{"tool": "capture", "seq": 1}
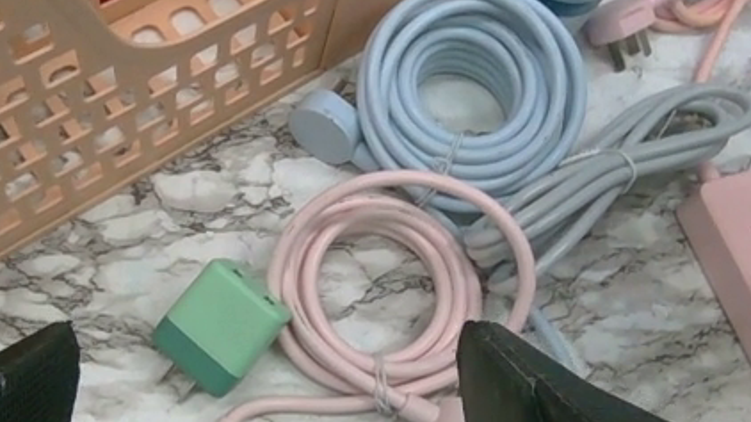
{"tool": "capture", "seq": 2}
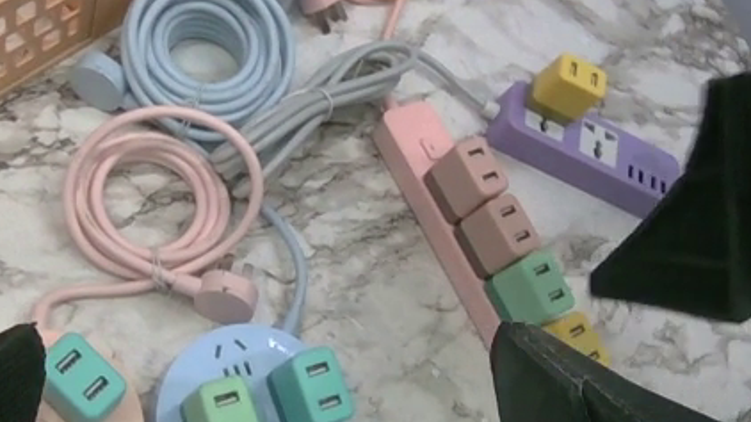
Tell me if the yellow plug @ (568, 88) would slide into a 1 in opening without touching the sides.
No.
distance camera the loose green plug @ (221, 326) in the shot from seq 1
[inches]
12.5
